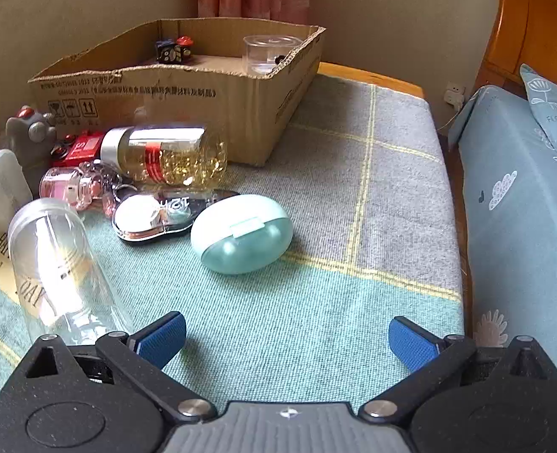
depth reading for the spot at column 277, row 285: 6.8 in
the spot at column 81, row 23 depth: 15.3 in
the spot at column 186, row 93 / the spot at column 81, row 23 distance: 17.1 in
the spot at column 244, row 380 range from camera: 5.4 in
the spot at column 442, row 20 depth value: 37.7 in
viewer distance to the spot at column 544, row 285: 15.5 in
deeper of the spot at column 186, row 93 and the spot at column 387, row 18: the spot at column 387, row 18
